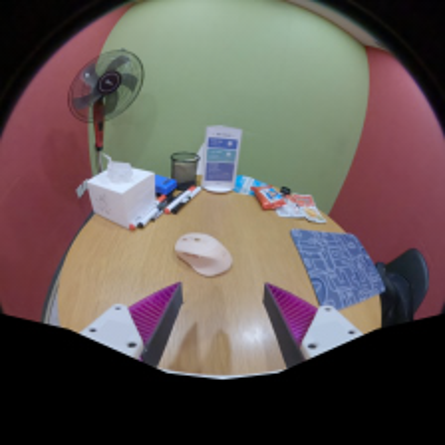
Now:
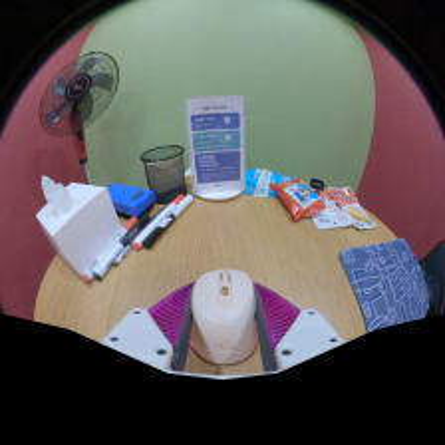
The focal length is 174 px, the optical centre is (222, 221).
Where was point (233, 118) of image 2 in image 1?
[233, 142]
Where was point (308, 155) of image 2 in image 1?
[291, 169]
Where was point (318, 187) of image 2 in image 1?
[285, 192]
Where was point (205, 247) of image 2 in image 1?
[209, 216]
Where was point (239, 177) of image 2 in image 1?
[231, 180]
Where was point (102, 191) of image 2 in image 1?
[152, 175]
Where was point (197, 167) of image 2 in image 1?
[207, 170]
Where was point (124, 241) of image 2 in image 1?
[159, 207]
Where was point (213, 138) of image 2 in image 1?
[219, 153]
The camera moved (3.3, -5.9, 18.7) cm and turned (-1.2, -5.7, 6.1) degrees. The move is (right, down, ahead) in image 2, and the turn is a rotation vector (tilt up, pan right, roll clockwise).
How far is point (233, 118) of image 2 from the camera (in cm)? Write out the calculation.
In image 1: (233, 142)
Lens distortion: too large to triangulate
Depth by eye ≈ 26.6 cm
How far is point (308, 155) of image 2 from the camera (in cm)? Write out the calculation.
In image 1: (291, 169)
Lens distortion: too large to triangulate
Depth by eye ≈ 108.6 cm
